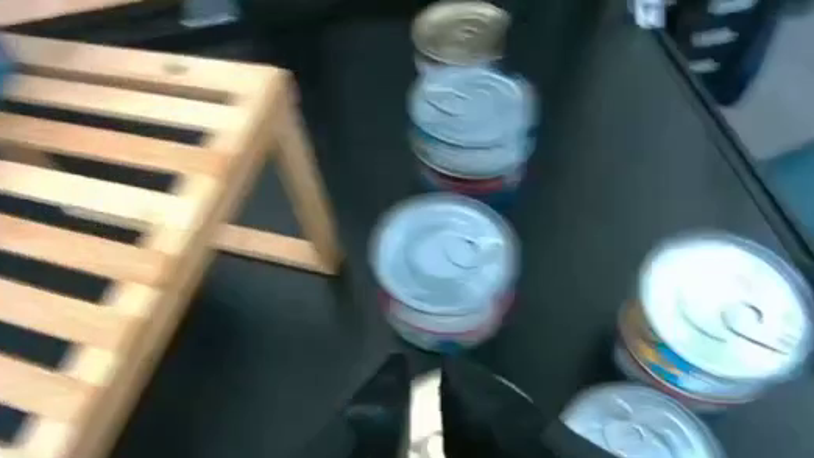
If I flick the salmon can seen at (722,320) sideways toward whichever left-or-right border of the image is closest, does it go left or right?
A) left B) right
B
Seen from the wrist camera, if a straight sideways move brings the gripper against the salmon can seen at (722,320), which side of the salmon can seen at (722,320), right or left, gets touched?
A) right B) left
B
